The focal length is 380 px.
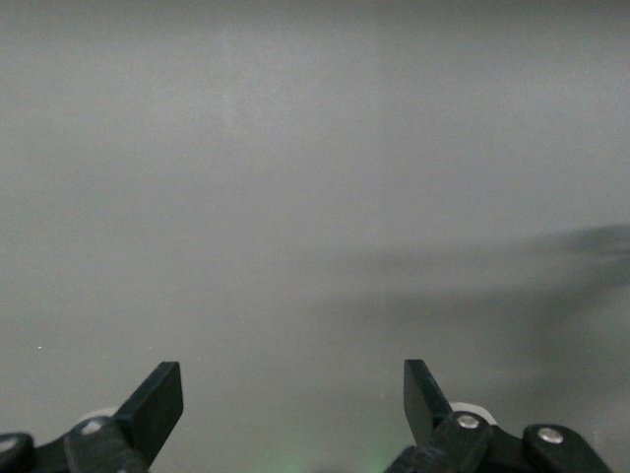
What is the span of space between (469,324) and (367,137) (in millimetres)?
331

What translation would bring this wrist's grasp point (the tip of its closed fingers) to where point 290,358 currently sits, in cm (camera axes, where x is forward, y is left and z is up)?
(45.4, 3.4, -12.8)

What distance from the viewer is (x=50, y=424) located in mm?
651

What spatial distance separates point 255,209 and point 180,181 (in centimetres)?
11.7

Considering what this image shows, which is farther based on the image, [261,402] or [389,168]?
[261,402]

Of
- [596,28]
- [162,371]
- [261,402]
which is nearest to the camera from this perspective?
[162,371]

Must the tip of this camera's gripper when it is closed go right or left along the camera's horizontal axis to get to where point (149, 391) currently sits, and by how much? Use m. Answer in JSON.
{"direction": "left", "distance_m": 0.046}

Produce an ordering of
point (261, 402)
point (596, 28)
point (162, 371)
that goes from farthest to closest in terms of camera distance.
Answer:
point (261, 402)
point (596, 28)
point (162, 371)

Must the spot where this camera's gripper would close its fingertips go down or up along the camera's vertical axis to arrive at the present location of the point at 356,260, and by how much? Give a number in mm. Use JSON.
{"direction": "up", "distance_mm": 32}

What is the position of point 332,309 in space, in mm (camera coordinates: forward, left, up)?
(600, -22, -108)

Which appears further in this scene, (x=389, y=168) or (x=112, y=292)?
(x=112, y=292)

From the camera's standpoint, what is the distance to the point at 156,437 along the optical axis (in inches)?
5.05

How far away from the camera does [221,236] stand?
57.8 centimetres

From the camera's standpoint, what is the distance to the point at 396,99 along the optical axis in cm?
53.2

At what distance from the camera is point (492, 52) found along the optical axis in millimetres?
518

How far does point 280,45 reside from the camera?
0.520 metres

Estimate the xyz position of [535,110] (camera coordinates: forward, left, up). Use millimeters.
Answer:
(532, -307, 183)

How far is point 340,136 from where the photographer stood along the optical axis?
1.785 feet

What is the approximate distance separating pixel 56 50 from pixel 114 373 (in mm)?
497

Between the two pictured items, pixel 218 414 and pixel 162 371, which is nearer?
pixel 162 371

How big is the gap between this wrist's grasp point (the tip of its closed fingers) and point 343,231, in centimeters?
41.9

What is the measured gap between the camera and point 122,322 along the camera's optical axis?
0.610 metres

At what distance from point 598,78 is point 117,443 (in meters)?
0.670

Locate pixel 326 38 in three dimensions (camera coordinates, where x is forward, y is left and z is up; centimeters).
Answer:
(51.8, -1.1, 27.5)

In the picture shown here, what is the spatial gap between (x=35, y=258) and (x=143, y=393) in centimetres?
60.2

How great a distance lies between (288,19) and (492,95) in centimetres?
30.0

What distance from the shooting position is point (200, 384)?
631 millimetres
